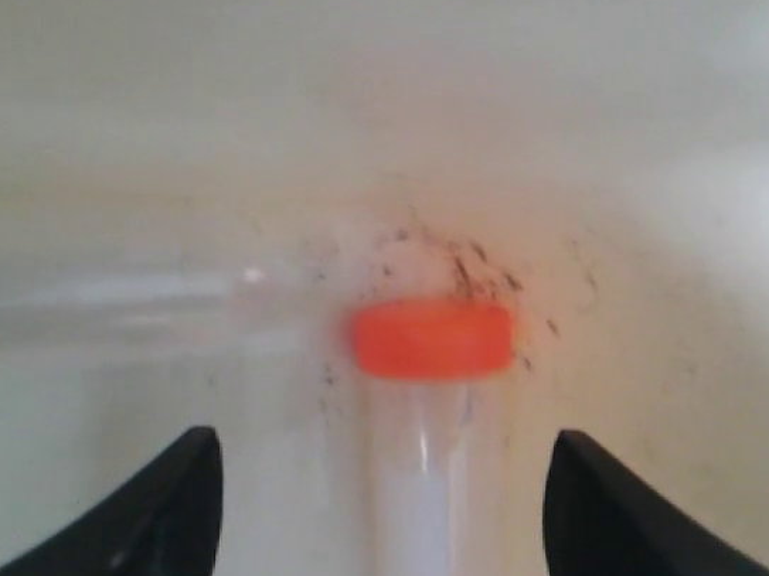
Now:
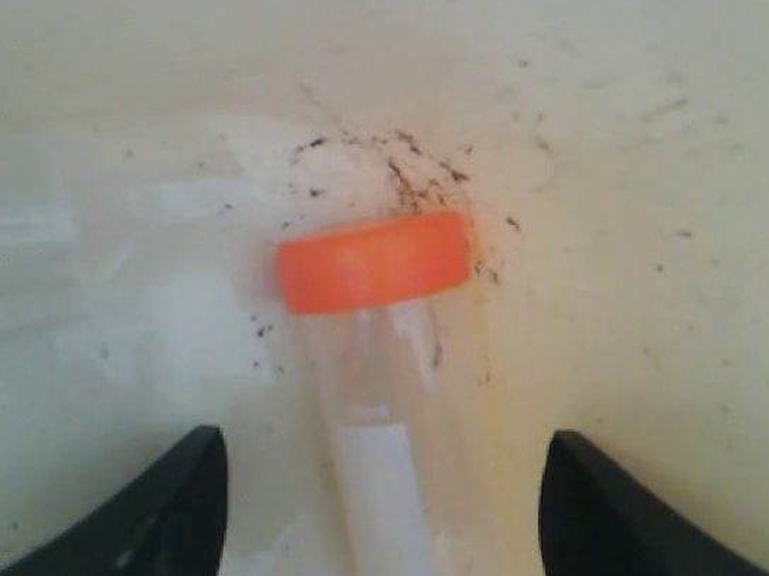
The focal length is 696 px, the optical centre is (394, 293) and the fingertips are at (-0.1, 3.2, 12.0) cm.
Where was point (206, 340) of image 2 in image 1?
[286, 380]
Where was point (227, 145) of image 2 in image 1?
[328, 229]
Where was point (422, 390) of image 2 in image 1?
[456, 450]
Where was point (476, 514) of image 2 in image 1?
[484, 553]
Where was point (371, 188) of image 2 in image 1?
[437, 278]
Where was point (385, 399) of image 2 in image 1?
[426, 455]
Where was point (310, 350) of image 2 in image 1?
[370, 403]
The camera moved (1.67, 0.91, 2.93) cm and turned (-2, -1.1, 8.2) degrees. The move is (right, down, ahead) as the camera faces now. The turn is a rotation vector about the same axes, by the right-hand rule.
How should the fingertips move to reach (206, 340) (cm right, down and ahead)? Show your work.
In image 1: (286, 380)
Lens distortion: small
Corrected for the turn = (286, 380) rotated by (2, 1.1, -8.2) degrees = (312, 369)
Shift in x = 312 - 206 = 106 px
Pixels from centre = 312 - 394 = -82 px
Depth = (focal length * move right - pixels from centre * move ahead) / shift = (696 * 1.67 - (-82) * 2.93) / 106 = (1162.32 - (-240.26)) / 106 = 1402.58 / 106 = 13.2 cm
Right of the camera = (x - centre x) * depth / focal length = (206 - 394) * 13.2 / 696 = -3.6 cm
Down from the camera = (y - centre y) * depth / focal length = (340 - 293) * 13.2 / 696 = 0.9 cm
From the fingertips = (right, down, depth) - fingertips = (-3.6, 0.9, 13.2) - (-0.1, 3.2, 12.0) = (-3.5, -2.3, 1.2) cm
Would closing now pinch that exact spot? no
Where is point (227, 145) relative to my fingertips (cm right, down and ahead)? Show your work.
In image 1: (328, 229)
Lens distortion: small
Corrected for the turn = (328, 229) rotated by (2, 1.1, -8.2) degrees = (331, 214)
Shift in x = 331 - 227 = 104 px
Pixels from centre = 331 - 394 = -63 px
Depth = (focal length * move right - pixels from centre * move ahead) / shift = (696 * 1.67 - (-63) * 2.93) / 104 = (1162.32 - (-184.59)) / 104 = 1346.91 / 104 = 13.0 cm
Right of the camera = (x - centre x) * depth / focal length = (227 - 394) * 13.0 / 696 = -3.1 cm
Down from the camera = (y - centre y) * depth / focal length = (145 - 293) * 13.0 / 696 = -2.8 cm
From the fingertips = (right, down, depth) - fingertips = (-3.1, -2.8, 13.0) - (-0.1, 3.2, 12.0) = (-3.0, -6.0, 1.0) cm
Would closing now pinch that exact spot? no
